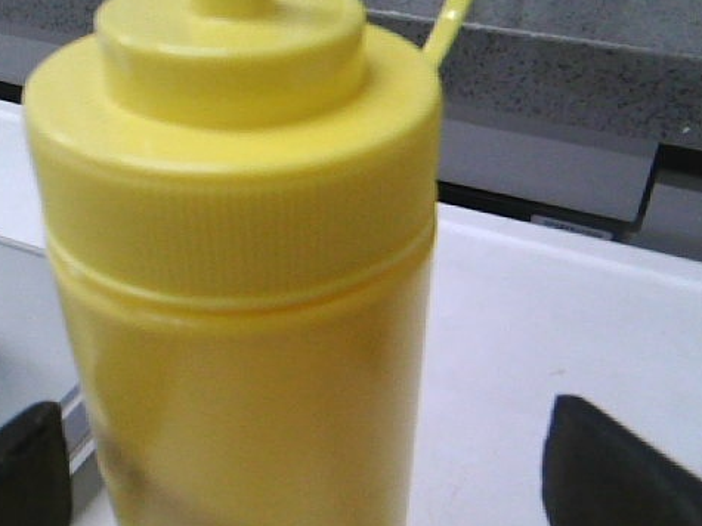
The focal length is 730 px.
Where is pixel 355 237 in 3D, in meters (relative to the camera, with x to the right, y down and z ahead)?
(0.001, -0.003, 0.096)

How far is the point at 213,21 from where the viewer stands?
96 millimetres

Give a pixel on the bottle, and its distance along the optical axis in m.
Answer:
(240, 318), 0.096 m

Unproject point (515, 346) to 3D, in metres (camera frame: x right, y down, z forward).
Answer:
(0.066, 0.034, 0.301)

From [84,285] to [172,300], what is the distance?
0.014m

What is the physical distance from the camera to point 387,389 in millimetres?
120

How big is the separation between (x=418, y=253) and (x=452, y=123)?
27.4cm

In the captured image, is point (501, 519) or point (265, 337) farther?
point (501, 519)

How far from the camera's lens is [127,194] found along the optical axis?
88mm

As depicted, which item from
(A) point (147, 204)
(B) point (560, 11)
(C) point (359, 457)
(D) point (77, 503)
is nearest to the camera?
(A) point (147, 204)

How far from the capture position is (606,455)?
0.324 feet

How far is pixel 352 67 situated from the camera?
0.323 ft

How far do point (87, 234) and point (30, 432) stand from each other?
0.095 feet

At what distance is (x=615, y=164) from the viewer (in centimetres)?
35.3

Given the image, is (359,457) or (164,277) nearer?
(164,277)

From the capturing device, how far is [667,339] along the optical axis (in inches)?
12.12

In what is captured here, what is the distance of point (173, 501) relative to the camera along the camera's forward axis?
12.0cm

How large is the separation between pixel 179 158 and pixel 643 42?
276 mm
